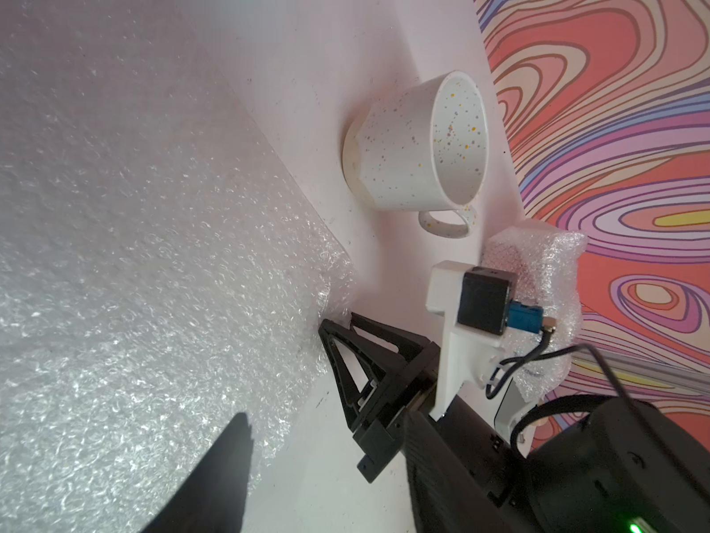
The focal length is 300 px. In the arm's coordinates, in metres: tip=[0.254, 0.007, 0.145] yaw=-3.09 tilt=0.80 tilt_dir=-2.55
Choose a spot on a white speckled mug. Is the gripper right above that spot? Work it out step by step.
White speckled mug: at (416, 148)
Where the gripper would land: (190, 331)
Offset right in the picture ≈ 0.119 m
Offset up in the picture ≈ 0.111 m
Picture right, in the arm's axes = (cos(yaw), sin(yaw)) = (cos(-3.09), sin(-3.09)) = (-0.999, -0.052)
Picture up, in the arm's axes = (-sin(yaw), cos(yaw)) = (0.052, -0.999)
Move = offset right × picture right + offset up × picture up = 0.119 × (-0.999, -0.052) + 0.111 × (0.052, -0.999) = (-0.113, -0.117) m
Goal = tip + move = (0.254, 0.007) + (-0.113, -0.117) = (0.141, -0.110) m
Length of the move = √((-0.113)² + (-0.117)²) = 0.163 m
Lined up (within 0.02 m)? 0.163 ≥ 0.02, so no
